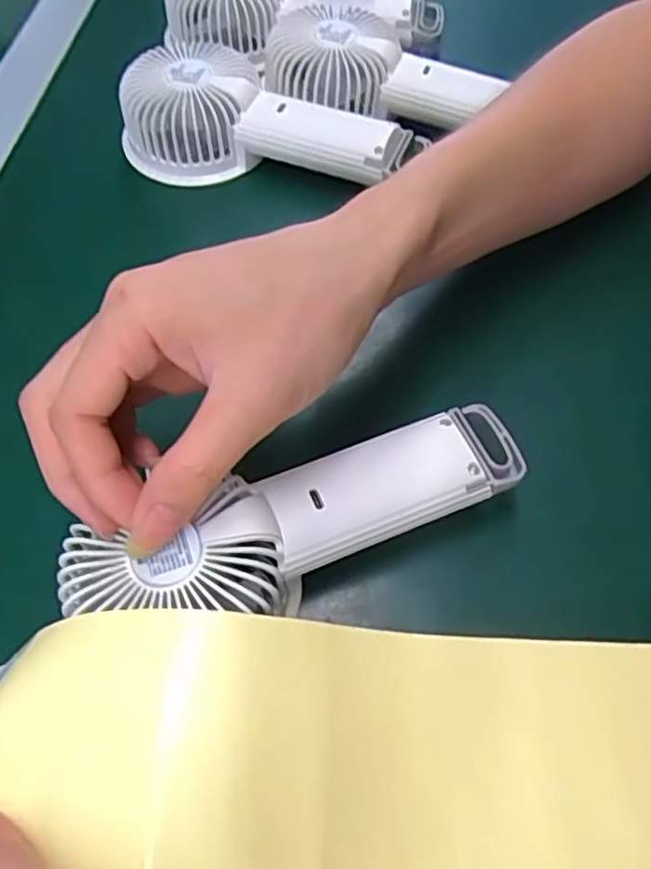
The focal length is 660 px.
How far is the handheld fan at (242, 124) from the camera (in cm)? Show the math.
Opposite edges: (121, 144), (427, 140)
Actual size ≈ 17.5 cm
Size in pixels = √((427 − 121)² + (144 − 140)²) = 306 px
Distance from the camera = focal length × actual size ÷ size in pixels = 660 × 17.5 ÷ 306 = 37.7 cm
